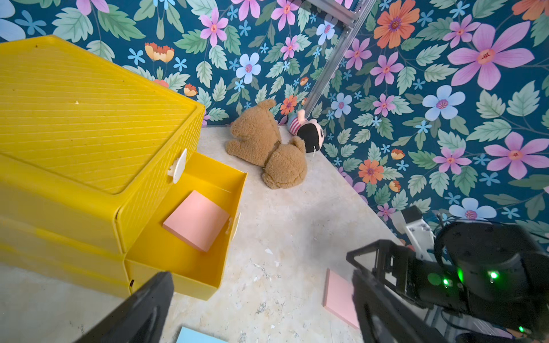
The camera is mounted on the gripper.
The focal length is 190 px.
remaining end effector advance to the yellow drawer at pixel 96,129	12 centimeters
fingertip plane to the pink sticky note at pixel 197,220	18 centimeters
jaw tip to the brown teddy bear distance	43 centimeters
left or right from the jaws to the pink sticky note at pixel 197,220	left
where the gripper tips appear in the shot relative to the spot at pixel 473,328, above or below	above
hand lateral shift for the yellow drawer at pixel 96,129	16 centimeters to the left
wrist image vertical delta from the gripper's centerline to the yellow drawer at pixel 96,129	4 centimeters up
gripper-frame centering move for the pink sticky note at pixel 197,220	11 centimeters to the left; 11 centimeters down
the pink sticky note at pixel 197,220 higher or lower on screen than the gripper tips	higher
